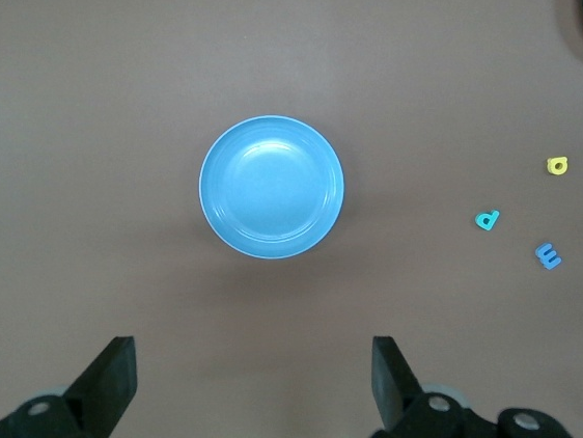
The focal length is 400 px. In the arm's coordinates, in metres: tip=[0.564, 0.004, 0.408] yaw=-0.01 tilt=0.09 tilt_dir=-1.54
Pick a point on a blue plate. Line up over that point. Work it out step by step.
Blue plate: at (271, 183)
Where the gripper would land: (271, 186)
Gap right in the picture ≈ 0.000 m
Gap up in the picture ≈ 0.004 m
Picture right, in the arm's axes = (cos(yaw), sin(yaw)) = (cos(-0.01), sin(-0.01)) = (1.000, -0.010)
Picture up, in the arm's axes = (-sin(yaw), cos(yaw)) = (0.010, 1.000)
Move = gap right × picture right + gap up × picture up = 0.000 × (1.000, -0.010) + 0.004 × (0.010, 1.000) = (0.000, 0.004) m
Target = tip + move = (0.564, 0.004) + (0.000, 0.004) = (0.564, 0.008) m
Distance to move = √(0.000² + 0.004²) = 0.004 m
Lined up to begin with (within 0.02 m)? 0.004 < 0.02, so yes
